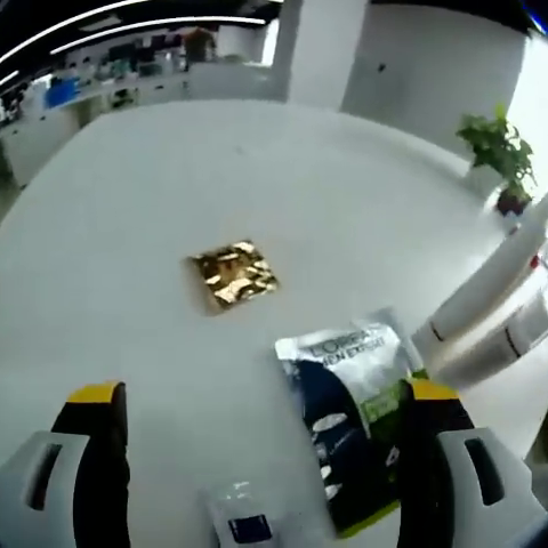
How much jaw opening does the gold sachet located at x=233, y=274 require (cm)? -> Approximately 5.8cm
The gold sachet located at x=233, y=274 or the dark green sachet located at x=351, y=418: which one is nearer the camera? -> The dark green sachet
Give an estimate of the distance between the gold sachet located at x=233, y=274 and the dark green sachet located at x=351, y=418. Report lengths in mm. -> Approximately 145mm
